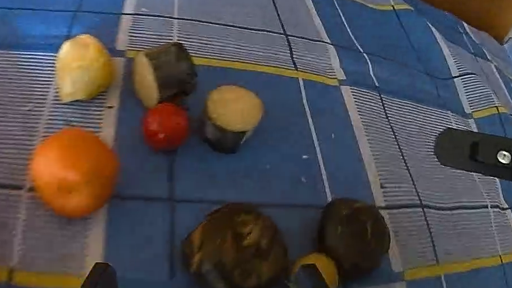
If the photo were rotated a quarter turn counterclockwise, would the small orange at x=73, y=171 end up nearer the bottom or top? bottom
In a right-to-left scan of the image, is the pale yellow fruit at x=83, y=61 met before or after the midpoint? after
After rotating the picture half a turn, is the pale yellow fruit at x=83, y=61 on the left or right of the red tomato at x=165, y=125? right
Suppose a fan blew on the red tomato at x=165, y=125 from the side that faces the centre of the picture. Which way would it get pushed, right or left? left
